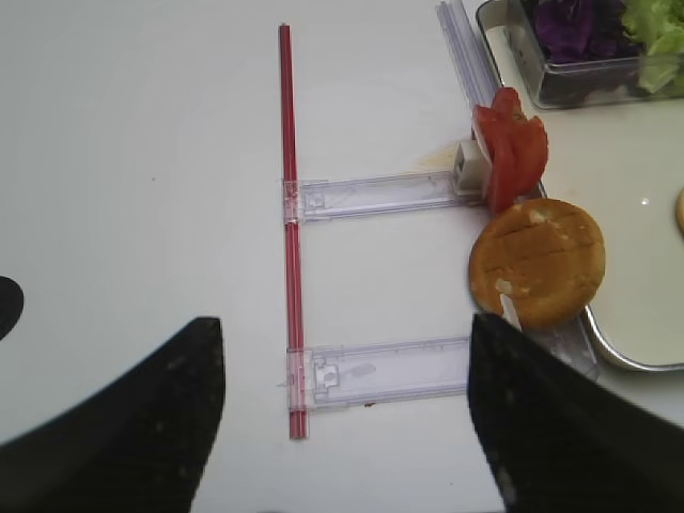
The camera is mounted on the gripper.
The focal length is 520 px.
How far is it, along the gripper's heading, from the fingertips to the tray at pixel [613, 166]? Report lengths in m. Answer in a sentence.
Measured along the approach axis, the fingertips are short of the tray at pixel [613, 166] by 0.299 m.
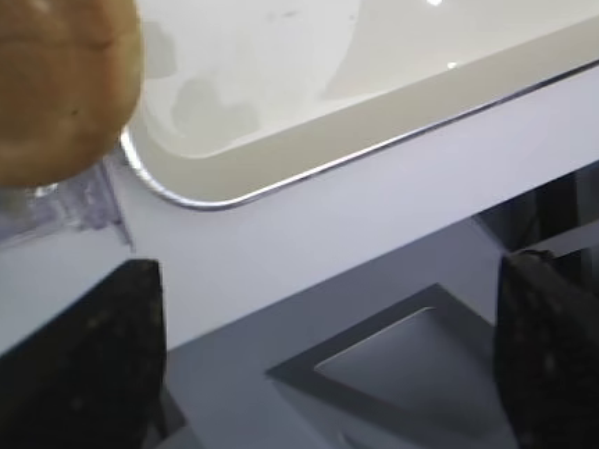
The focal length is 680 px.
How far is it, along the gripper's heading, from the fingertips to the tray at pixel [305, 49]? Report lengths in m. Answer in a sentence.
Measured along the approach axis, the fingertips are short of the tray at pixel [305, 49] by 0.140 m.
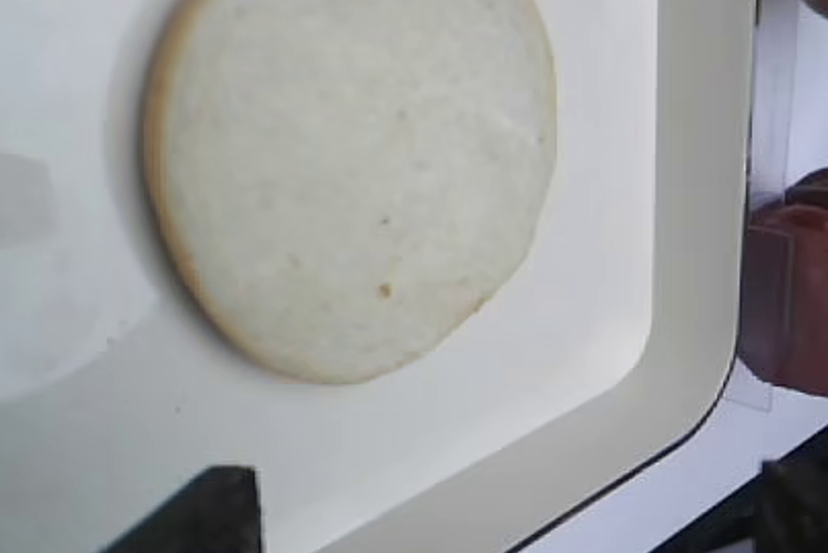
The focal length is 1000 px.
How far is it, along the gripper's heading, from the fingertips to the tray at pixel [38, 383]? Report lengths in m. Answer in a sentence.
Measured along the approach axis, the fingertips are short of the tray at pixel [38, 383] by 0.056 m.
